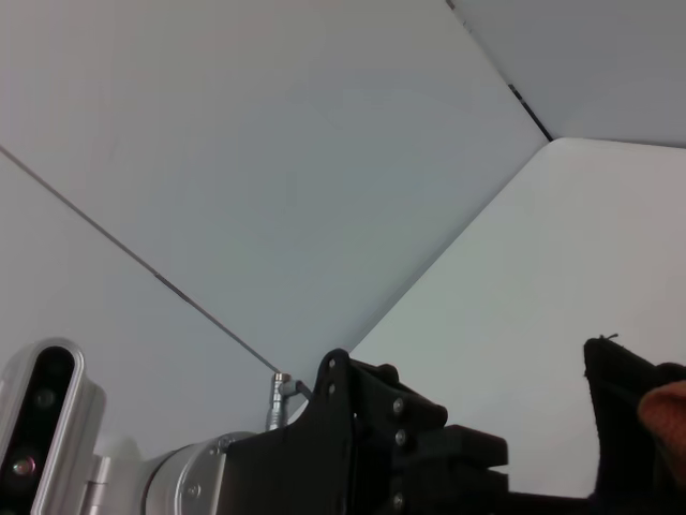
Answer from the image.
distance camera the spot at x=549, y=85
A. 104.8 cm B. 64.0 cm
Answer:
B.
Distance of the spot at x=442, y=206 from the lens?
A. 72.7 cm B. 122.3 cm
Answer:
A.
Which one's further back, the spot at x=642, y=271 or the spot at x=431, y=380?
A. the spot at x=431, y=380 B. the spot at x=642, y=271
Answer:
A.
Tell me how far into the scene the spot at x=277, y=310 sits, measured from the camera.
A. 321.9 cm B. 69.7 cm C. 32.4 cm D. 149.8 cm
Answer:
B.
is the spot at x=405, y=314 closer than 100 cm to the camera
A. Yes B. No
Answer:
A.
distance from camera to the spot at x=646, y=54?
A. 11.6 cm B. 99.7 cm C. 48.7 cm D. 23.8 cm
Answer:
C.
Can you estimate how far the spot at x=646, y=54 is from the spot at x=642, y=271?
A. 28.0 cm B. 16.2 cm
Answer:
B.
